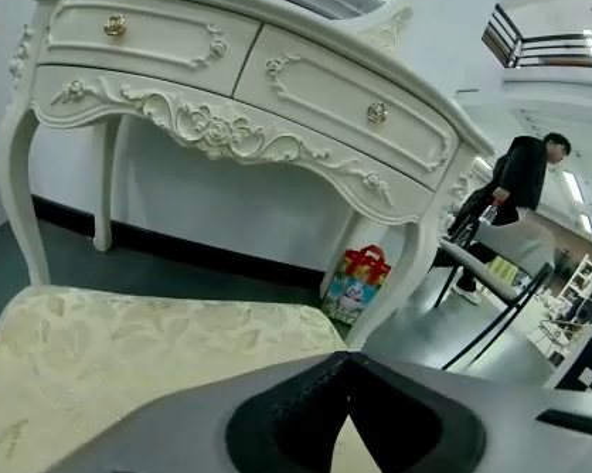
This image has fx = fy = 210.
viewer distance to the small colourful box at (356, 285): 0.730 m.
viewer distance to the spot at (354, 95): 0.275 m.
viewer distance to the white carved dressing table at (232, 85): 0.275 m.
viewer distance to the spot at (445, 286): 1.087 m.
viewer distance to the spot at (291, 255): 0.892 m.
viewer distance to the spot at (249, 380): 0.079 m.
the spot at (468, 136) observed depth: 0.293 m.
